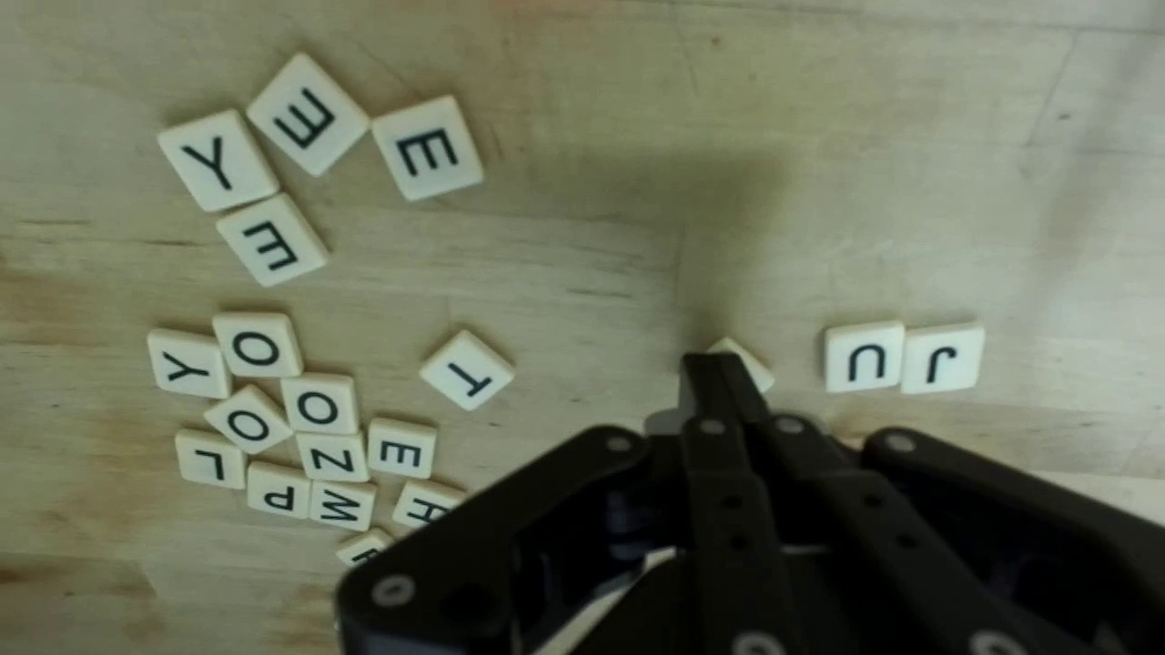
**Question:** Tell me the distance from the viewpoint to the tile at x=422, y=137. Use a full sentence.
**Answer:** The tile at x=422, y=137 appears at a camera distance of 13.9 cm.

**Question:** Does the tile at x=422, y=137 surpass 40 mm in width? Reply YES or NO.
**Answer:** NO

